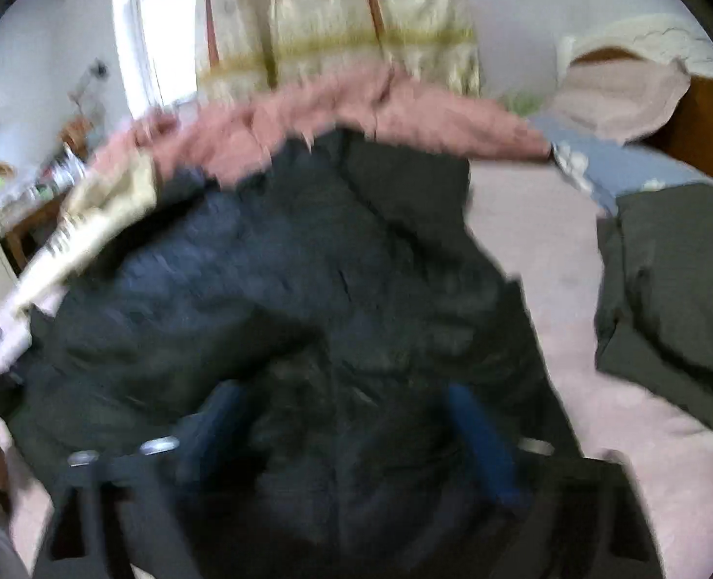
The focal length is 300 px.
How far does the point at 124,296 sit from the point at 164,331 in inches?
5.05

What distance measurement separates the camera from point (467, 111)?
44.3 cm

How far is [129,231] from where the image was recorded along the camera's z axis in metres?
0.36

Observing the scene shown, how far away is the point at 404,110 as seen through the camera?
0.49m

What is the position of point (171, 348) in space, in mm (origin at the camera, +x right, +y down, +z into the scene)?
(-140, 43, 192)

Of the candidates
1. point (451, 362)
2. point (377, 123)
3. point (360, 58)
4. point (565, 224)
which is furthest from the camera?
point (360, 58)

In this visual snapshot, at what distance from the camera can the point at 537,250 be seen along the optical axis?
0.875ft

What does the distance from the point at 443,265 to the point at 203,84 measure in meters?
1.33

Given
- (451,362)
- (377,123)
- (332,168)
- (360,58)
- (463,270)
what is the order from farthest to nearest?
1. (360,58)
2. (377,123)
3. (332,168)
4. (463,270)
5. (451,362)

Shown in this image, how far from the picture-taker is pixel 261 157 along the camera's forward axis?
56.2 cm

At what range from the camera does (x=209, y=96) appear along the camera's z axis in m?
0.97

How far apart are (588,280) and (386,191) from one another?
8.75 inches

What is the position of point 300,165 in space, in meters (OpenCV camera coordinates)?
(-0.080, -0.182, 0.407)

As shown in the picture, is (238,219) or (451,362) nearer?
(451,362)

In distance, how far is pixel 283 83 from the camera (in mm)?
982

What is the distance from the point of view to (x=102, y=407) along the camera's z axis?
14.7cm

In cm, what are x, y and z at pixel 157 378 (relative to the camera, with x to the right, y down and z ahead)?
(-14.1, 6.2, 17.0)

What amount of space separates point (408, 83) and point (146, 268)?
73.3cm

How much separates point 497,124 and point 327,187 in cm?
32.7

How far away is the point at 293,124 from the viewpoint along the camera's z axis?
63.3 centimetres

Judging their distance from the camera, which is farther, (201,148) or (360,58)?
(360,58)

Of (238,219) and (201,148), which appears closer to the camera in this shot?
(238,219)

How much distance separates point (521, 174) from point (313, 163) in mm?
352
